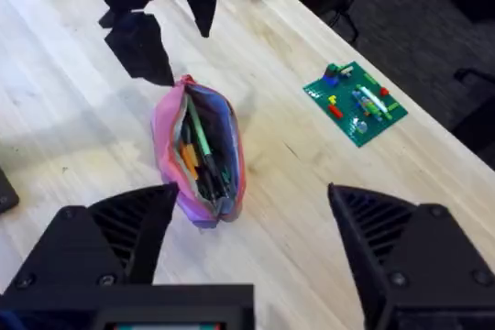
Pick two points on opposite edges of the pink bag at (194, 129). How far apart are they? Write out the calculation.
Real span ≈ 22.5 cm
Edge pixels: (184, 76), (213, 227)
Apparent span = √((213 − 184)² + (227 − 76)²) = 154 px
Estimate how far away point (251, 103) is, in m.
0.62
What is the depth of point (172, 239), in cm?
47.0
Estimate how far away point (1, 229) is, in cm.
43.2
